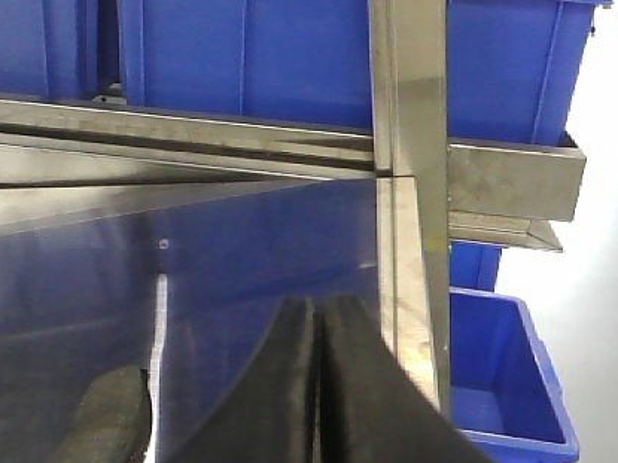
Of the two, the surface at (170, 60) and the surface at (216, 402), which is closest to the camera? the surface at (216, 402)
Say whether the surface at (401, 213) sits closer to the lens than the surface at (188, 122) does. yes
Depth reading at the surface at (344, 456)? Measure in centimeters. about 8 centimetres
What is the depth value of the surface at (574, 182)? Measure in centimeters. about 70 centimetres
